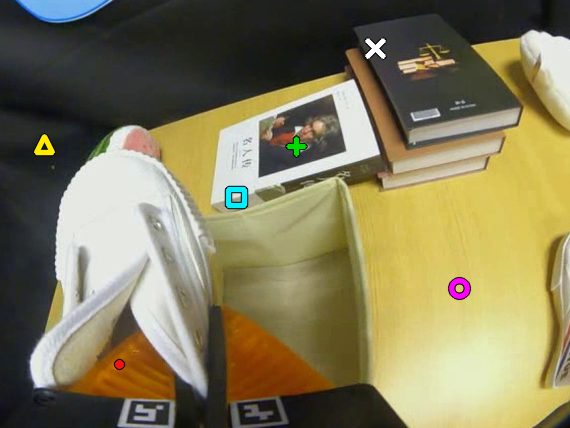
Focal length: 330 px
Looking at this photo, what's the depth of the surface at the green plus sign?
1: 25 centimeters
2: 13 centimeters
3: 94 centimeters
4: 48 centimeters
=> 4
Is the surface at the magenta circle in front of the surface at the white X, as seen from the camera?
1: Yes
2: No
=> 1
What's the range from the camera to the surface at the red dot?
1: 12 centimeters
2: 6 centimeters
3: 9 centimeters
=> 3
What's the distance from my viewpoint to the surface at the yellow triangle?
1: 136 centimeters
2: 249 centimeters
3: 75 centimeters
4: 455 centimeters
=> 3
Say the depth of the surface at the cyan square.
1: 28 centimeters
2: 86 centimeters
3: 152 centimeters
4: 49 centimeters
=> 4
